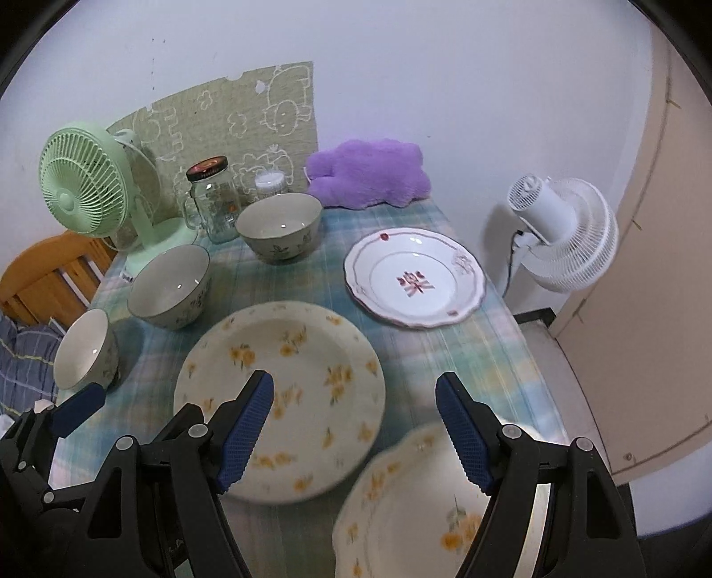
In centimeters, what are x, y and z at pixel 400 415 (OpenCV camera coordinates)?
(4.5, 10.7, 24.8)

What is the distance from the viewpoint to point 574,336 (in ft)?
3.178

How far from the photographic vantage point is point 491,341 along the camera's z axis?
0.297 meters

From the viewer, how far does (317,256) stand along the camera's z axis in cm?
40.3

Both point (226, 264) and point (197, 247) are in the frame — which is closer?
point (197, 247)

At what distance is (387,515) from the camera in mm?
159

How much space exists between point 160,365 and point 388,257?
0.346 m

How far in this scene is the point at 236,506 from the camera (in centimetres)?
18.5

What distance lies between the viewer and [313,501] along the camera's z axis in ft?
0.637

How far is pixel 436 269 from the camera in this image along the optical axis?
1.206ft

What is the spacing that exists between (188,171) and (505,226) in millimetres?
789

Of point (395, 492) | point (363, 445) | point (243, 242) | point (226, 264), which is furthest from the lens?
point (243, 242)

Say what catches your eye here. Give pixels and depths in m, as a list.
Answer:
- red-patterned plate (414, 278): 0.360 m
- yellow-flowered plate (285, 396): 0.258 m
- scalloped plate (401, 511): 0.165 m

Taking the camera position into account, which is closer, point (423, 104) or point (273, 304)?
point (273, 304)

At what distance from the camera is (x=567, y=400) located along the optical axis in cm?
89.6

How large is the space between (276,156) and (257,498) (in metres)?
0.545

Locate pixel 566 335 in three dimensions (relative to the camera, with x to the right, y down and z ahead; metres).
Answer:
(1.016, 0.152, 1.019)

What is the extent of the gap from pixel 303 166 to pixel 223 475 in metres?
0.551
